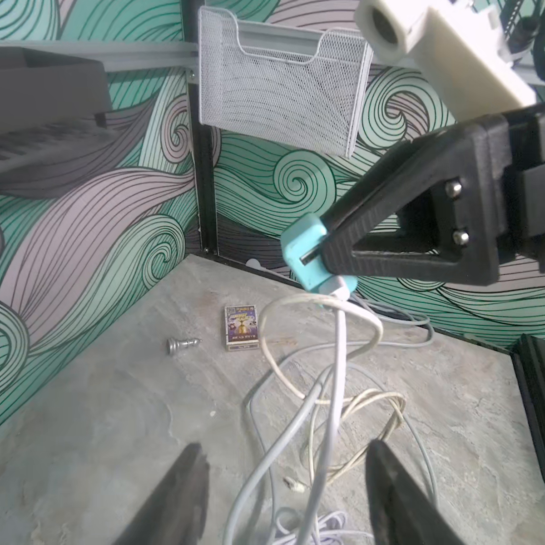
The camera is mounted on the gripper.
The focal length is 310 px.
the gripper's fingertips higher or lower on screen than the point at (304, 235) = Lower.
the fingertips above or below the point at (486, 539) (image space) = Above.
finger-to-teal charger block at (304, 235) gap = 8.8 centimetres.
